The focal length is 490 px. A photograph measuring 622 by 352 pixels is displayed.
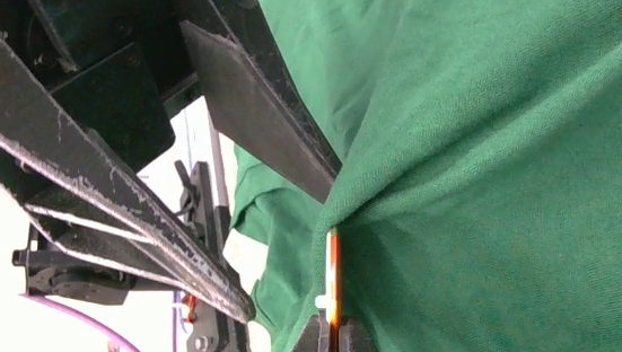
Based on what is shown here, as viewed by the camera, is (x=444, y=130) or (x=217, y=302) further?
(x=217, y=302)

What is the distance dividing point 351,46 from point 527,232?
0.505 ft

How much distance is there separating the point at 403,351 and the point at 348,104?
0.419 feet

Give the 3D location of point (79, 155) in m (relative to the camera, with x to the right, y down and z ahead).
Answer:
(-0.061, -0.005, 0.134)

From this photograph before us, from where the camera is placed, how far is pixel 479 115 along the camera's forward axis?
127mm

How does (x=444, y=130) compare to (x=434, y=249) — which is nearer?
(x=444, y=130)

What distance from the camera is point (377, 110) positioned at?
15.2cm

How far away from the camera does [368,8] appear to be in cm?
25.2

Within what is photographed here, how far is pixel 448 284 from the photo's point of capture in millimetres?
153

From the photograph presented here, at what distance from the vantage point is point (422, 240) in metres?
0.153

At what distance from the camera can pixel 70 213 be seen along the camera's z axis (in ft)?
0.514

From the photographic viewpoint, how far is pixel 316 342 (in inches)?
4.30

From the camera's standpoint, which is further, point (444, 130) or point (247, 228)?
point (247, 228)

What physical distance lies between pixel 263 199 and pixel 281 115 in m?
0.176

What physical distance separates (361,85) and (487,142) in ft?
0.390

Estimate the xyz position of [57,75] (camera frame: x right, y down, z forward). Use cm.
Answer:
(-8.2, -3.2, 16.5)

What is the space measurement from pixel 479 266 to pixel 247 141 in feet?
0.327

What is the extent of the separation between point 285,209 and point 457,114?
19.6 centimetres

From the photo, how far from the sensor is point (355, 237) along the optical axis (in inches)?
6.34

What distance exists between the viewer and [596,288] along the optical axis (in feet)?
0.410

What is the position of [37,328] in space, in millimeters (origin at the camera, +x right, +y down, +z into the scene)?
(-739, 415, 1350)

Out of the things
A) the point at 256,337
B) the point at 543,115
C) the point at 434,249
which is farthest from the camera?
the point at 256,337

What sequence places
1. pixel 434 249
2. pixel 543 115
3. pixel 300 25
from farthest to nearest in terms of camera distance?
pixel 300 25
pixel 434 249
pixel 543 115
